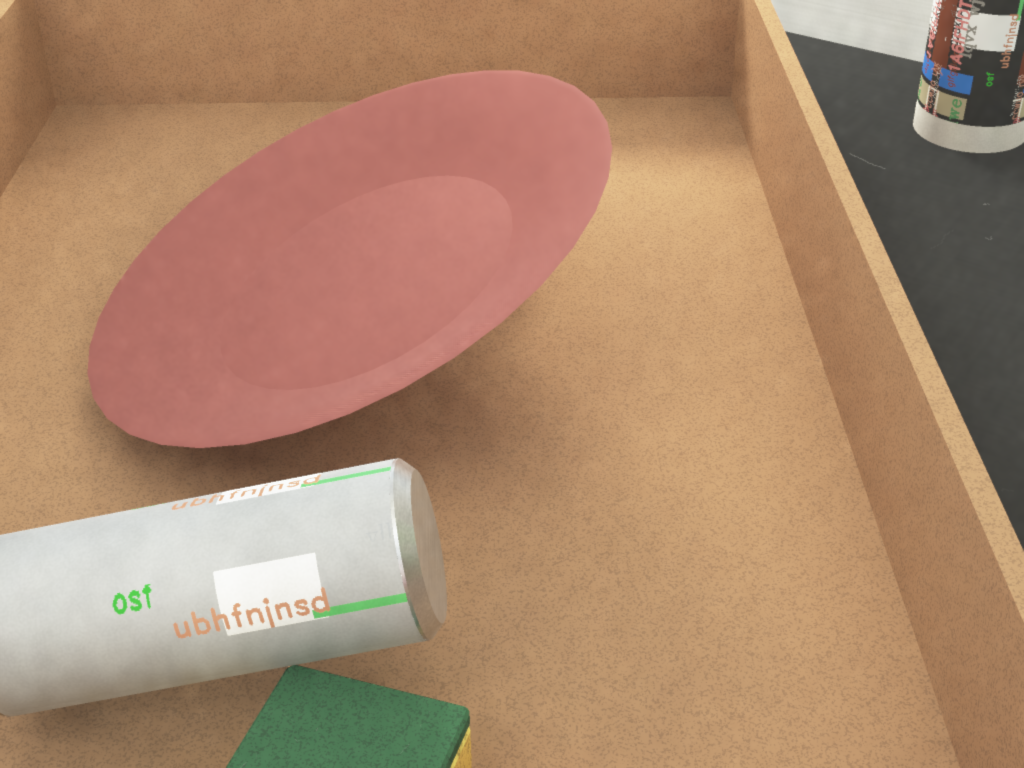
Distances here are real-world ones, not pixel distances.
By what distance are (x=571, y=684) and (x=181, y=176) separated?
0.397 meters

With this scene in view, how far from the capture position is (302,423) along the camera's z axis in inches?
18.70

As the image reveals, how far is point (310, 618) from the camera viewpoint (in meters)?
0.382

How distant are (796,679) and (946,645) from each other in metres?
0.047

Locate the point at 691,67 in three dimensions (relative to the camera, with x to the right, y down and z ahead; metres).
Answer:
(0.101, -0.178, 0.785)

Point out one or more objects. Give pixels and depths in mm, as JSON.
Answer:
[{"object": "plate", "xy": [349, 258], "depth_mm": 584}]

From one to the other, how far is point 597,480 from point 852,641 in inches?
4.46

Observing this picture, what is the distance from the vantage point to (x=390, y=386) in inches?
18.60

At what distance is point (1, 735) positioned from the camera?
0.420m

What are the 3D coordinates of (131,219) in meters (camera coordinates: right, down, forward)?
(-0.186, -0.080, 0.683)

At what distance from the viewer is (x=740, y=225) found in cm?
67.3

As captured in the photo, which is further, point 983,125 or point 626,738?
point 983,125

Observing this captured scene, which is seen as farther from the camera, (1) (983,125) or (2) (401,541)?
(1) (983,125)

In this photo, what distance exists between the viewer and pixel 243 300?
1.946 feet

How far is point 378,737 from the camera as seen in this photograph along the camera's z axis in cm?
38.0

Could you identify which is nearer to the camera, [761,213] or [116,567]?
[116,567]

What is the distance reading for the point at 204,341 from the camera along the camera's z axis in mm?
576

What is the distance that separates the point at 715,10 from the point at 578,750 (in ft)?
1.576
